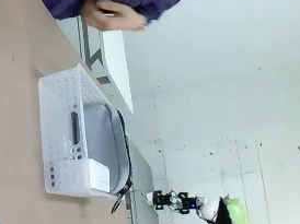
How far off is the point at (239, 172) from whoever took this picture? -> 3.496 m
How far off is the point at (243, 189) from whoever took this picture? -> 3.437 m
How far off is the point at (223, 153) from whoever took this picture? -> 3.581 m
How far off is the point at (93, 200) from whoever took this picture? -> 0.878 m
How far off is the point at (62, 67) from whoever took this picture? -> 0.794 m
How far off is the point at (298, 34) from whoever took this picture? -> 3.353 m
